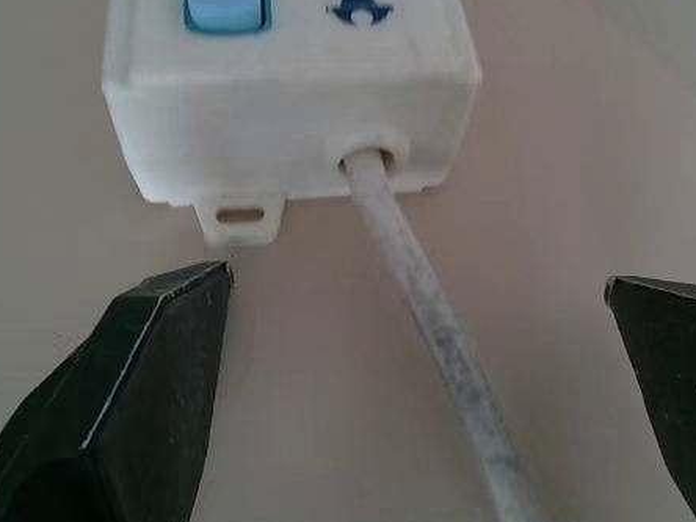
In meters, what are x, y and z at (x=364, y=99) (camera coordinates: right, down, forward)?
(0.003, -0.027, 0.103)

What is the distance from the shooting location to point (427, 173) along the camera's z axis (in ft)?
0.386

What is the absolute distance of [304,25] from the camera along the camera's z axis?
0.338 ft

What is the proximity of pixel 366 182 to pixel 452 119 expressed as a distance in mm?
19

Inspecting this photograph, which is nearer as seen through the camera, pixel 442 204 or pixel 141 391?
pixel 141 391

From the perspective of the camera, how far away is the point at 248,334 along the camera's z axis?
11.4 centimetres

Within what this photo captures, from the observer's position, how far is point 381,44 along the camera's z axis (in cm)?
10.3

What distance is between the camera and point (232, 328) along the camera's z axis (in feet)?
0.375

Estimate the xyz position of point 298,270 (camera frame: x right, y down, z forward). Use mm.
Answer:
(-9, 2, 122)

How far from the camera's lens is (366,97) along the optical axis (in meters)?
0.103

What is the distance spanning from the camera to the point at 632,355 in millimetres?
92

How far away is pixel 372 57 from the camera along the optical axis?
0.101 m

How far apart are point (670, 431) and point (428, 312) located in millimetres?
37

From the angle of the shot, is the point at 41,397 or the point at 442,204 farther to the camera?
the point at 442,204

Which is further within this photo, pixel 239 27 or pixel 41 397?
pixel 239 27

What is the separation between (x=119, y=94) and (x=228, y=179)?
0.98 inches

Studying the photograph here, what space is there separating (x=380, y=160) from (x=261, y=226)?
0.088ft

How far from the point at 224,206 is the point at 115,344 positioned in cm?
5.3

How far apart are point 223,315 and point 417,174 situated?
0.146ft

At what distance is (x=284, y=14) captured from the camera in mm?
104

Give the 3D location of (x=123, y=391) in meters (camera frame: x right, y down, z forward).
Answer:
(-0.023, 0.013, 0.064)
